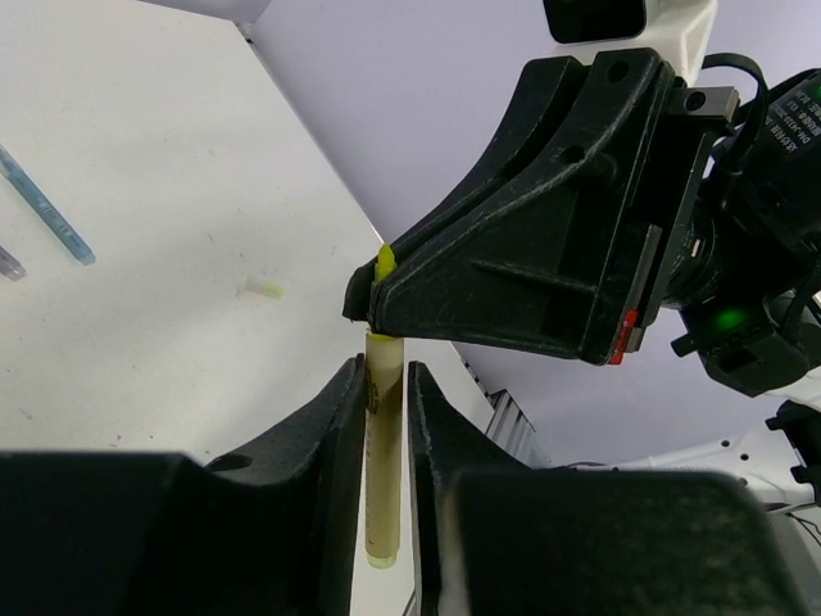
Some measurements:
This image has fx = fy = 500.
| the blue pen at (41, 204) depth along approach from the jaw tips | 21.5 cm |
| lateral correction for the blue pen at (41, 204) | Left |
